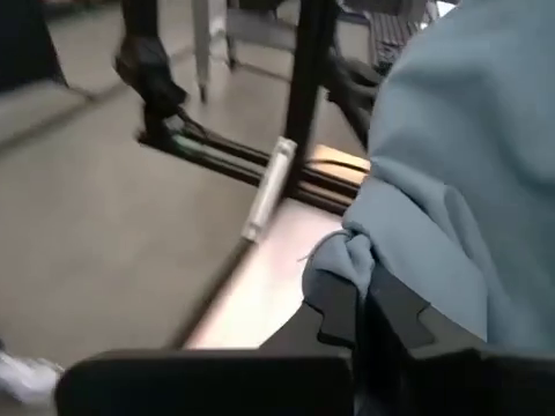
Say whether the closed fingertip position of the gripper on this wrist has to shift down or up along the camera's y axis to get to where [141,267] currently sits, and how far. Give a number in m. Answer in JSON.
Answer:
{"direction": "down", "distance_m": 0.198}

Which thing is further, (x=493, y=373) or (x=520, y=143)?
(x=520, y=143)

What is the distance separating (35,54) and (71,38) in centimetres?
71.8

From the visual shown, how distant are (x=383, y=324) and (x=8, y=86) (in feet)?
8.290

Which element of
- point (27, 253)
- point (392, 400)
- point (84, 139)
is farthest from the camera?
point (84, 139)

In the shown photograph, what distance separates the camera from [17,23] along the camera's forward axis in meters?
2.009

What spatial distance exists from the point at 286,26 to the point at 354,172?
7.252 feet

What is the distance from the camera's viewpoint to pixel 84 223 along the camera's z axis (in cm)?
153.9

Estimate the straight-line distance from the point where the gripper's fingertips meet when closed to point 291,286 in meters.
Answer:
0.391

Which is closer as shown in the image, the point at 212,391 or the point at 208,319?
the point at 212,391

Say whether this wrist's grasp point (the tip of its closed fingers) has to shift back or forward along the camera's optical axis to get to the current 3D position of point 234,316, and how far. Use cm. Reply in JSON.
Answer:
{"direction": "forward", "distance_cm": 34.1}

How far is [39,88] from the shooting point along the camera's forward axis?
2.243 metres

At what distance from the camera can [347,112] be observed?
1.607ft

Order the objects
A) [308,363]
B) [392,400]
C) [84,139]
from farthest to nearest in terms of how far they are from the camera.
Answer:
[84,139], [392,400], [308,363]

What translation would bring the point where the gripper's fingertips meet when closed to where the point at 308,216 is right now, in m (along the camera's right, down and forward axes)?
(0.027, -0.005, 0.482)

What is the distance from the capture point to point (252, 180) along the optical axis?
2.039 feet

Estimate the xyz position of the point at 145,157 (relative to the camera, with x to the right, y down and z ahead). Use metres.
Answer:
(-0.634, -0.244, 1.891)

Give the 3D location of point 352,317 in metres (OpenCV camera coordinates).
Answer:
(0.014, 0.020, 0.068)

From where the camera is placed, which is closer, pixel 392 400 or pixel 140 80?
pixel 392 400

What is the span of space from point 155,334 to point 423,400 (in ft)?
4.264

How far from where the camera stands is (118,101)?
224.7 cm

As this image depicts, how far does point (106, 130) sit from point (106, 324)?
114.4 cm

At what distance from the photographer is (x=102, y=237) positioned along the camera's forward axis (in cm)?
149.4

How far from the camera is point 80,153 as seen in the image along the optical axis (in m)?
1.852

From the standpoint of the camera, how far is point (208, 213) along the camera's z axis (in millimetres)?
1652

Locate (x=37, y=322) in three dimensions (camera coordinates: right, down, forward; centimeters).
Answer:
(-73.1, 35.4, 122.4)

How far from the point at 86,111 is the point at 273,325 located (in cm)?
206.6
